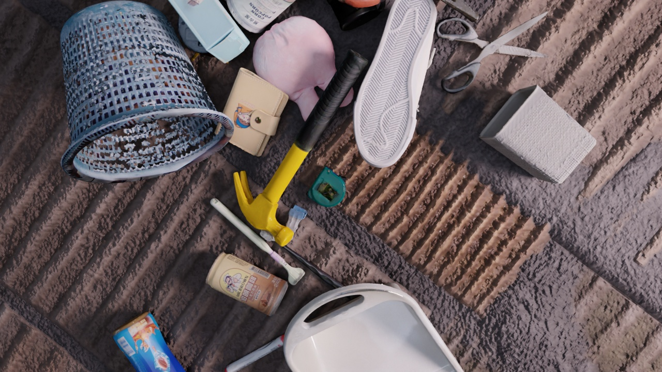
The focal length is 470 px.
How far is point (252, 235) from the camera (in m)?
0.740
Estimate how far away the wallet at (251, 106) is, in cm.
71.6
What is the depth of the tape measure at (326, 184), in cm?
72.9
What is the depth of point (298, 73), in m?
0.677
